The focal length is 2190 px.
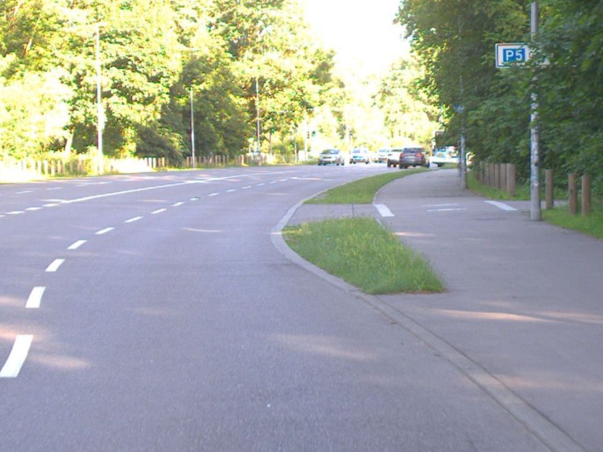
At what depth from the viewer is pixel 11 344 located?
1631 centimetres

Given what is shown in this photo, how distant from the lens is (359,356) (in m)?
15.4

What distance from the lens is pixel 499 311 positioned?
18.7 m

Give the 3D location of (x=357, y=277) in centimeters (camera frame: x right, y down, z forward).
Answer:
(62, 56, 2427)

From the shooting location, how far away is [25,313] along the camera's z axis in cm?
1901

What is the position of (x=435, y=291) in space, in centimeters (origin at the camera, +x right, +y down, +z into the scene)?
(131, 63, 2145)

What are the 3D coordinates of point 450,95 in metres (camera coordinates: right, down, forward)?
(5.28, -4.62, 77.66)

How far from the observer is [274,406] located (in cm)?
1270

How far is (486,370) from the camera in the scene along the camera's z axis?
570 inches

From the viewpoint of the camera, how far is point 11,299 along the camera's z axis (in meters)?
20.6

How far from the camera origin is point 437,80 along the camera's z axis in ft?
244

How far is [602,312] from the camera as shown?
723 inches
